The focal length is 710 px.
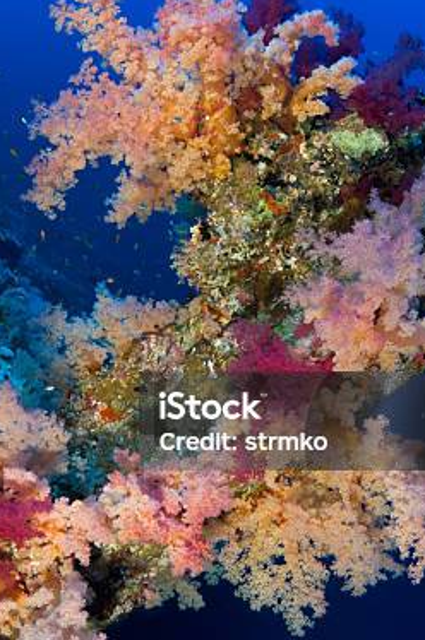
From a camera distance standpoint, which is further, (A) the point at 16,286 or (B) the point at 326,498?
(A) the point at 16,286

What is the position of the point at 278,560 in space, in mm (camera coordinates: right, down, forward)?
(574, 2071, 6382)

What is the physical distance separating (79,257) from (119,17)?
9116 mm

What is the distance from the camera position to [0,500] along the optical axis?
336 centimetres

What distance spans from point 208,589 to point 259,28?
5.68 metres

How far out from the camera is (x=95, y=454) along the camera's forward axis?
4286mm

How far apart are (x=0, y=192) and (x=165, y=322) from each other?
11312 mm

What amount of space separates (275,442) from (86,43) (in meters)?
2.68

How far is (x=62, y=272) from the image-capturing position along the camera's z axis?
38.5ft

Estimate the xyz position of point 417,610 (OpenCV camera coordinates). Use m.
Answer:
(2.33, 3.28, 8.40)

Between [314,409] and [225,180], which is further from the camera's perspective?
[225,180]

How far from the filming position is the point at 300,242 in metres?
4.16

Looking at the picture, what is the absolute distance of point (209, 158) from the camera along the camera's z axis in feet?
14.2

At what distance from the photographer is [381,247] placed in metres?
3.61

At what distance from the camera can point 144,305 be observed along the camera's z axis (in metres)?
4.46

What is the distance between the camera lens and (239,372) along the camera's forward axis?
3.74m

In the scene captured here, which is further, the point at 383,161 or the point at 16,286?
the point at 16,286

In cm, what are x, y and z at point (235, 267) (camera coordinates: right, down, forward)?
(14, -32, 432)

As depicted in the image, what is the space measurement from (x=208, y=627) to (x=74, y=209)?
10562 mm

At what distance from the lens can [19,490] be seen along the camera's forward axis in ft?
11.3

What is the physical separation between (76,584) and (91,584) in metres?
0.48

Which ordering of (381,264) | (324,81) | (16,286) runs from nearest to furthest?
(381,264) → (324,81) → (16,286)

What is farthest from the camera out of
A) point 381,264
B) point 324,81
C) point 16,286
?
point 16,286
